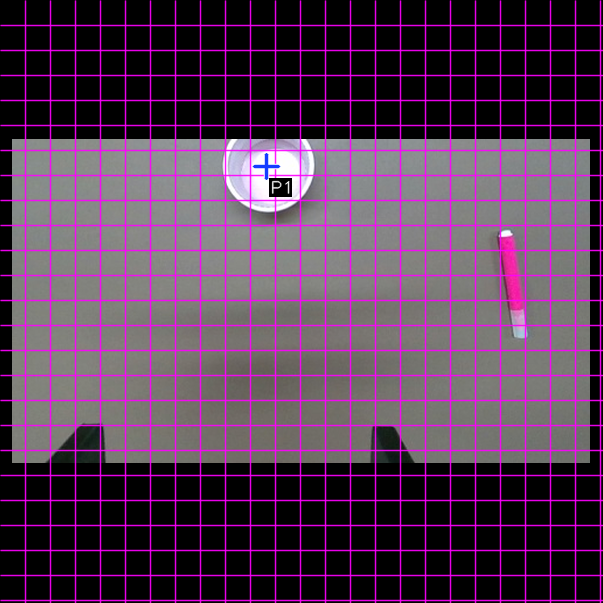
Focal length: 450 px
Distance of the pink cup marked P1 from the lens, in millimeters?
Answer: 528 millimetres
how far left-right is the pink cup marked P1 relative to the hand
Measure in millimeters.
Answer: right by 9 millimetres
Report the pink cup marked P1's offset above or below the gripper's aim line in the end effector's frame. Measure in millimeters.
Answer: up by 145 millimetres
